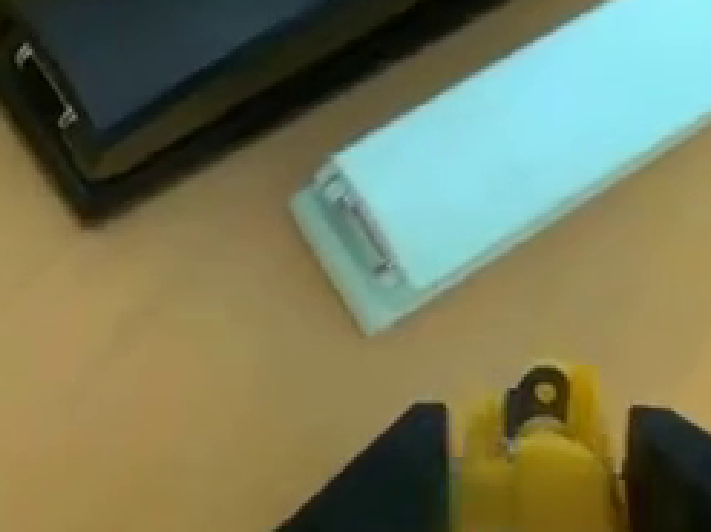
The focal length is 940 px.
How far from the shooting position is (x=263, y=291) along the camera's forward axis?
183 mm

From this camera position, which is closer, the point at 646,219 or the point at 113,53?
the point at 113,53

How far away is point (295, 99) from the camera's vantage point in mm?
187

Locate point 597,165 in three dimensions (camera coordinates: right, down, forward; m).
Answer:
(0.043, -0.018, 0.162)

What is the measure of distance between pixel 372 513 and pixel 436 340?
115mm

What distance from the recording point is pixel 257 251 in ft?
0.604

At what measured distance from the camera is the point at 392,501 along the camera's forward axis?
7.9 centimetres

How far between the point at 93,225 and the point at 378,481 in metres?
0.110

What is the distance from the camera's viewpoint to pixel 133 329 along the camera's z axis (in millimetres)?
175

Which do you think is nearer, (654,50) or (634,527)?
(634,527)

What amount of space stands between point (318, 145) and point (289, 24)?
0.043 meters

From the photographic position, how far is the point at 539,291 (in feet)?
0.650

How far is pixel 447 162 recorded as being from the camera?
15.7cm

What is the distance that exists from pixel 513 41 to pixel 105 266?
0.332 ft

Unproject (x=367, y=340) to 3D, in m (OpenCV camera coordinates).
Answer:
(0.003, 0.015, 0.186)

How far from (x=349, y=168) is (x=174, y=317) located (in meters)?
0.046

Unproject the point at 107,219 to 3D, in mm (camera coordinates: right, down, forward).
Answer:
(-45, -8, 178)

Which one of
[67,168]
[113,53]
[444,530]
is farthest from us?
[67,168]

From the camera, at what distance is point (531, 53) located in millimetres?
160

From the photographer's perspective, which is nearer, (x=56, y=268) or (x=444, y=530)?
(x=444, y=530)

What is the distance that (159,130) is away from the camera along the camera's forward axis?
0.154m

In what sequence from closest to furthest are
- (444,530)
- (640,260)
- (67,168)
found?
(444,530)
(67,168)
(640,260)

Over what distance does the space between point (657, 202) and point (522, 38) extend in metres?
0.049
